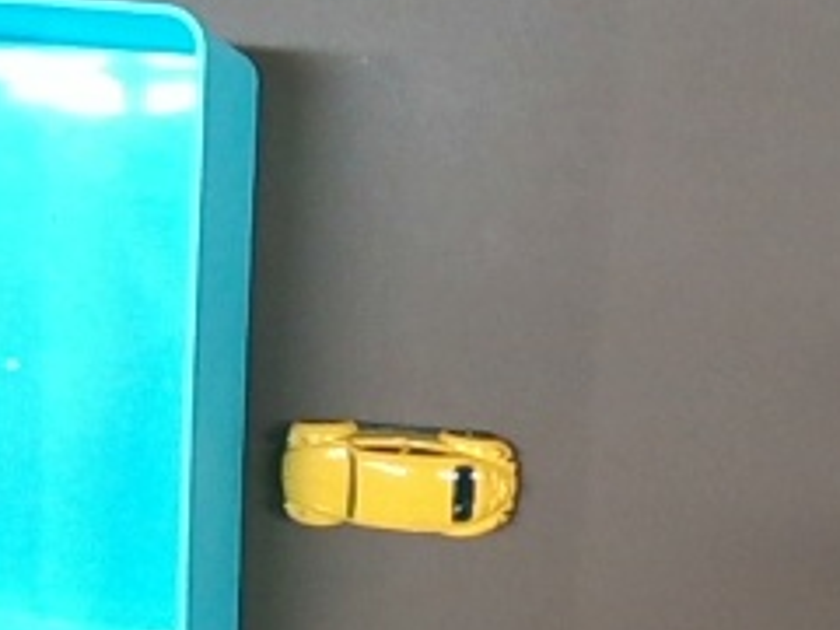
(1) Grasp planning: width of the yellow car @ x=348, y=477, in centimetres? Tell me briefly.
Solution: Somewhere near 5 centimeters.
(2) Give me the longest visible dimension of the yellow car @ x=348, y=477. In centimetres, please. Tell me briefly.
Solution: 11 centimeters end to end.
